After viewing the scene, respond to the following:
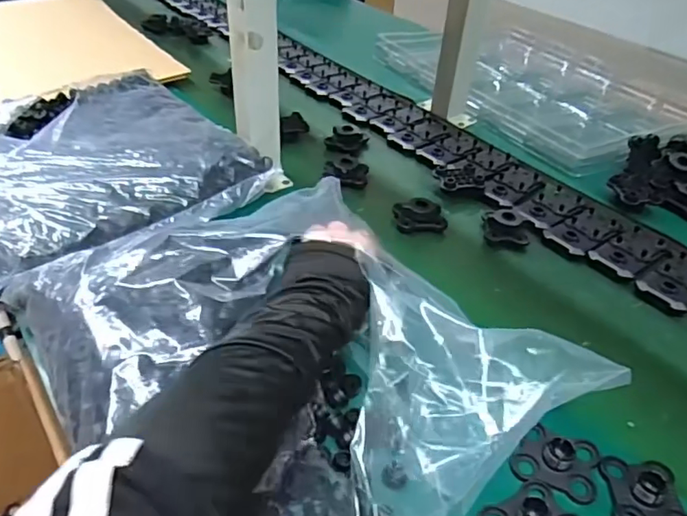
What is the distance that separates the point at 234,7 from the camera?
1.912ft

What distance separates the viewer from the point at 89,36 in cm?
106.1

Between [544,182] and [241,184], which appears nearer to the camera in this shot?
[241,184]

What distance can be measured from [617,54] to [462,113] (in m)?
0.627

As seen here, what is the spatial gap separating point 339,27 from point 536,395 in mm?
1278

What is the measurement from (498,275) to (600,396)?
0.541 feet

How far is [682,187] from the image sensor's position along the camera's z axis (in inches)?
27.38

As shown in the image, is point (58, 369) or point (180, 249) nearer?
point (58, 369)

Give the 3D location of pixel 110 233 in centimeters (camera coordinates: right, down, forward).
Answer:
(-23.8, -2.5, 55.6)

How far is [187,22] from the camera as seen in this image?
3.587 ft

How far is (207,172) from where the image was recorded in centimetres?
61.9

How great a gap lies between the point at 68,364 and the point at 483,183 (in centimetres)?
51.7

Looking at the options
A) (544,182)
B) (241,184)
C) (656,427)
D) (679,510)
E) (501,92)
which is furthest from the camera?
(501,92)

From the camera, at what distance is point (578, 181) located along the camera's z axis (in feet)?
2.420

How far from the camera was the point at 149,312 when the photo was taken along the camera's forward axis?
42.4 cm

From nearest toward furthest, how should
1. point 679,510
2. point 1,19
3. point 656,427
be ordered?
point 679,510 → point 656,427 → point 1,19

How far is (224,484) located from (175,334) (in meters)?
0.161

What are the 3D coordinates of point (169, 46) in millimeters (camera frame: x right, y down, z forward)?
(-351, -427, 1104)

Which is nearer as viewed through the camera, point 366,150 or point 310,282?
point 310,282

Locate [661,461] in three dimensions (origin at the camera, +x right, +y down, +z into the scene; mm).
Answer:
(250, 160, 431)

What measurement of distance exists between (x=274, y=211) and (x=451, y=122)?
41.7 cm

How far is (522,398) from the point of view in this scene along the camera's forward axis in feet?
1.213

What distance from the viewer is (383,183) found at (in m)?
0.739
